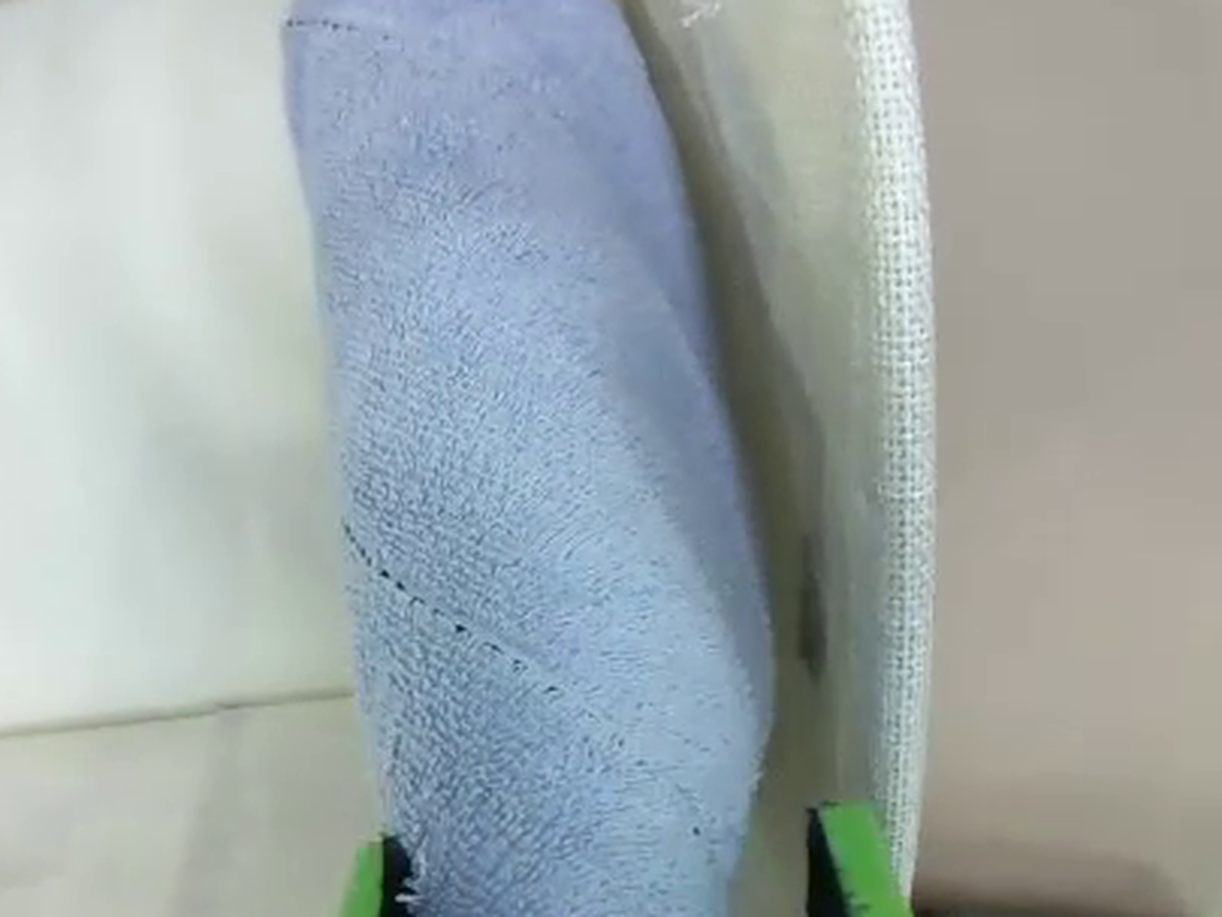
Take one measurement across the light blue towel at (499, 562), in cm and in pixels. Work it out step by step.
Actual size ≈ 6.3 cm
Edge pixels: (348, 581), (756, 531)
Size in pixels = √((756 - 348)² + (581 - 531)²) = 411 px
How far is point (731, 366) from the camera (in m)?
0.204
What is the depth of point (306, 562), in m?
0.282
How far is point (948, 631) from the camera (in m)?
0.295
